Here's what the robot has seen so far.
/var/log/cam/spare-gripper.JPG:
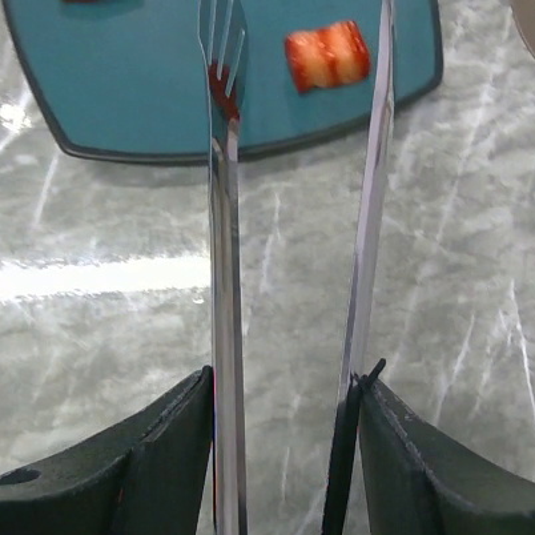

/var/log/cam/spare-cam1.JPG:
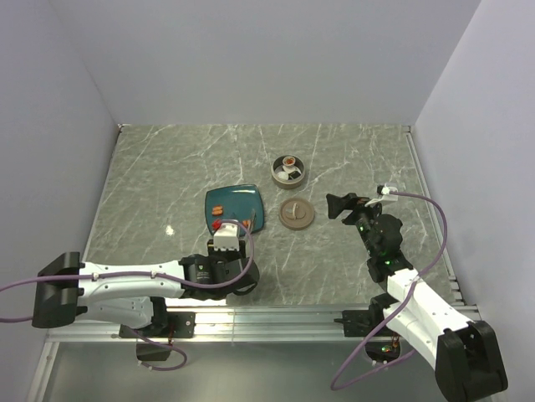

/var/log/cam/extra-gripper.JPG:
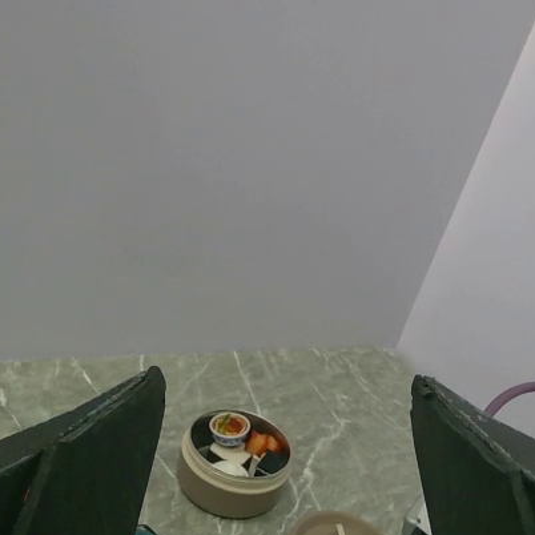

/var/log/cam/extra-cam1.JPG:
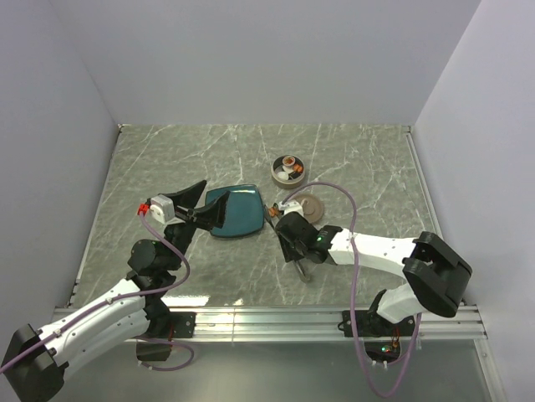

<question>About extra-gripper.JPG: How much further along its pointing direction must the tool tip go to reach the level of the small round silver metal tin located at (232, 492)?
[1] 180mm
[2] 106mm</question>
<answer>[2]</answer>
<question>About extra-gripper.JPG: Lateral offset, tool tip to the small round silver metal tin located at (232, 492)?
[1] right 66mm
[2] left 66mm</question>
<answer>[2]</answer>
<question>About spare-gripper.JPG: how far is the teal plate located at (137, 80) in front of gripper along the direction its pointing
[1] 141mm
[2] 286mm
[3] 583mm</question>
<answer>[1]</answer>
